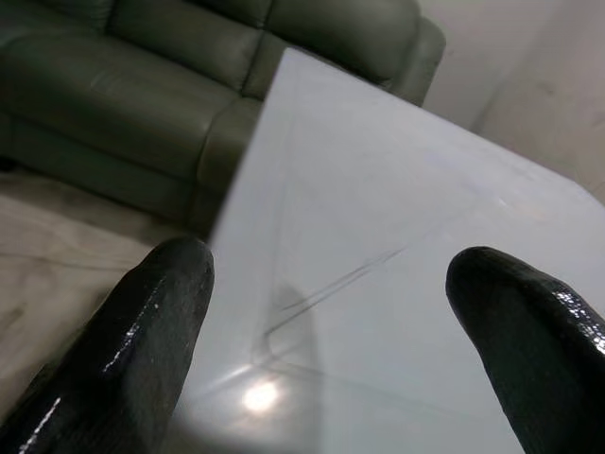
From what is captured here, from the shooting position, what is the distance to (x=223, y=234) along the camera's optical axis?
0.200 metres

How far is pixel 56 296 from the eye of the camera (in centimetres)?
91.9

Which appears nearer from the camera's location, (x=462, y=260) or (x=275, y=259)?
(x=462, y=260)

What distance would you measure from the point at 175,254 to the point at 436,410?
0.460 ft

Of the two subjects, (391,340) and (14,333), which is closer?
(391,340)

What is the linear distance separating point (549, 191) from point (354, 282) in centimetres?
68.3

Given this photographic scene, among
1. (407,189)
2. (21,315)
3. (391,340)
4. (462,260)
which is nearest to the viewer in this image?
(462,260)

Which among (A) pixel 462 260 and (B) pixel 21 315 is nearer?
(A) pixel 462 260

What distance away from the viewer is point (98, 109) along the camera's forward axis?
96.2 centimetres

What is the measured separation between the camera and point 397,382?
171 mm

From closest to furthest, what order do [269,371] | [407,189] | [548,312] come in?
1. [548,312]
2. [269,371]
3. [407,189]

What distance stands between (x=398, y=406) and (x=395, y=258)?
0.119 meters

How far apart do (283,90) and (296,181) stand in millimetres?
249

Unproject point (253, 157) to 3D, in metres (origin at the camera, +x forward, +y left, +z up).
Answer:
(0.295, 0.043, 0.052)

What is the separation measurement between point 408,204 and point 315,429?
0.264 m

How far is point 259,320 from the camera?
16.4 centimetres

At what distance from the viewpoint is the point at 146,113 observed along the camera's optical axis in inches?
38.75

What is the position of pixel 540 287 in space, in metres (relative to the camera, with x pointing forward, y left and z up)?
(0.073, -0.044, -0.012)

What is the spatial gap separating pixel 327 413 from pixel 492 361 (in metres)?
0.077

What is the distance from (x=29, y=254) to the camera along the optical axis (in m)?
0.970

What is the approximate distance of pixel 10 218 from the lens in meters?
1.030

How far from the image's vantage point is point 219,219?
0.211 metres

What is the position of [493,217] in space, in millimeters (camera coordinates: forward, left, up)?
(446, -213, 9)
